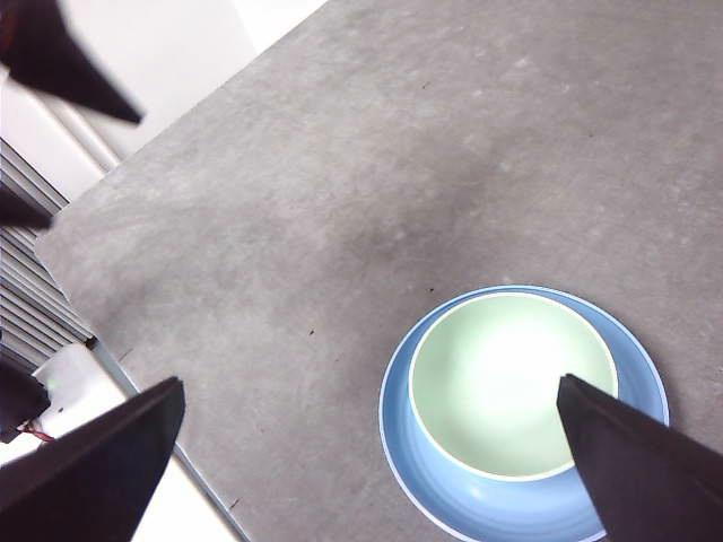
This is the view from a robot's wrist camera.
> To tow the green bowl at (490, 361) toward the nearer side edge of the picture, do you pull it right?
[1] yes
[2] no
1
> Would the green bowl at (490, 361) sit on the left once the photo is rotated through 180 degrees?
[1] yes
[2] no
1
